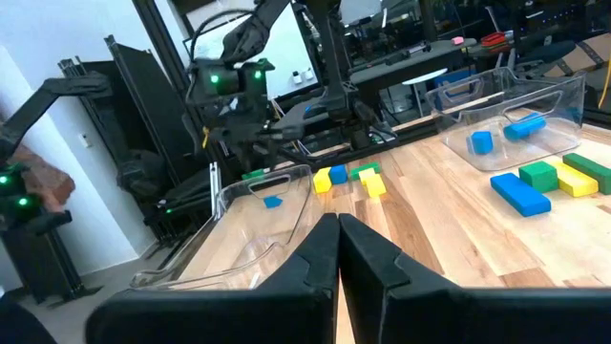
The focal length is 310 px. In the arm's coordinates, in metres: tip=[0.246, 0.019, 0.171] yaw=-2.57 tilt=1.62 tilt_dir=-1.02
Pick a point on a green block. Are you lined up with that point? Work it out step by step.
Green block: pixel (537, 173)
Spot straight below the gripper: below the image
Error right in the image ≈ 0.234 m
Error up in the image ≈ 0.269 m
Image right, in the arm's axes = (cos(yaw), sin(yaw)) = (cos(-2.57), sin(-2.57)) = (-0.841, -0.541)
Image up, in the arm's axes = (-sin(yaw), cos(yaw)) = (0.541, -0.841)
Move = error right × image right + error up × image up = 0.234 × (-0.841, -0.541) + 0.269 × (0.541, -0.841) = (-0.051, -0.353) m
New position = tip + move = (0.246, 0.019) + (-0.051, -0.353) = (0.195, -0.334) m
Length of the move = √((-0.051)² + (-0.353)²) = 0.357 m
Lined up (within 0.02 m)? 0.357 ≥ 0.02, so no
